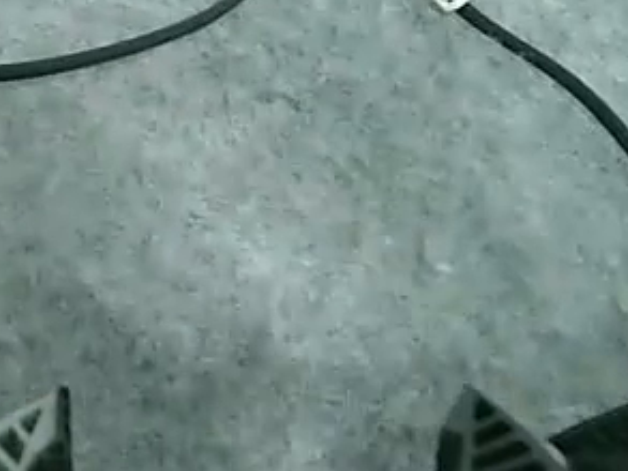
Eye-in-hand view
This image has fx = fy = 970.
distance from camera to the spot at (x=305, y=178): 245 millimeters.
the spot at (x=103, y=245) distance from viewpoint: 206 millimeters.
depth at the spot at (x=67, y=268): 198 millimeters.
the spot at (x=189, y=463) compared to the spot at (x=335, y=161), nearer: The spot at (x=189, y=463).
